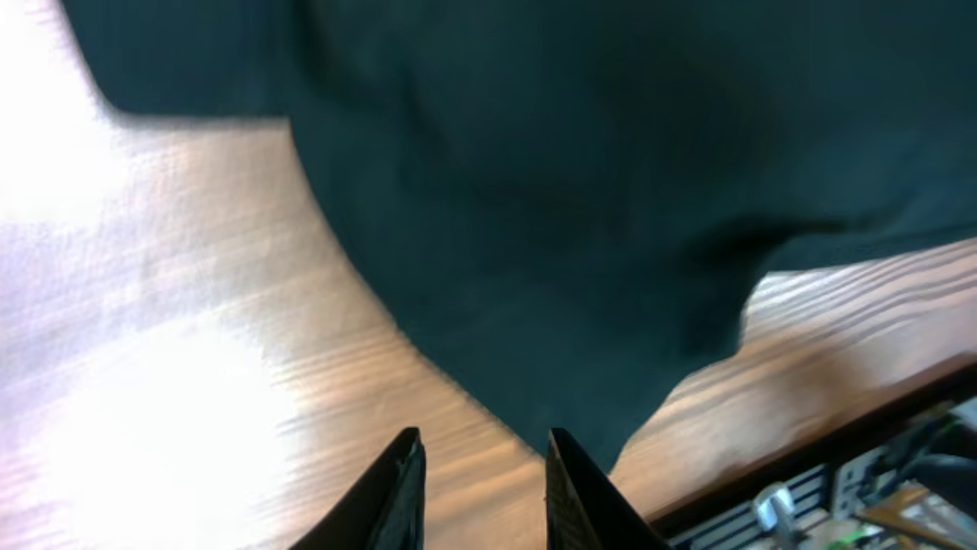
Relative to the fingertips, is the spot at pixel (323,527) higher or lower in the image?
Lower
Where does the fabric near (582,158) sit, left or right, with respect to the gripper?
Right
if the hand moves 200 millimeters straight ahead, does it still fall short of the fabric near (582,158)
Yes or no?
No
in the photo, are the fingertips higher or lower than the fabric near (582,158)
Lower
